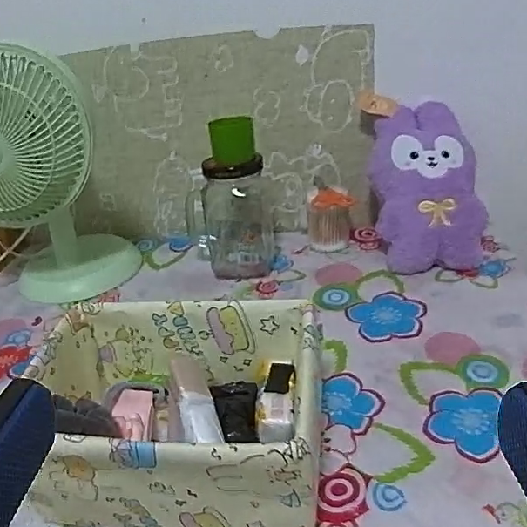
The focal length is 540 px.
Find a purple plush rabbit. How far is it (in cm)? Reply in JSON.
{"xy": [422, 167], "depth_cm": 61.7}
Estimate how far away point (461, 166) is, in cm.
61.9
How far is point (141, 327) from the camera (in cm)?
41.1
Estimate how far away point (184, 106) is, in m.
0.711
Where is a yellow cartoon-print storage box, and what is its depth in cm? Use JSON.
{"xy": [243, 494], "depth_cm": 27.9}
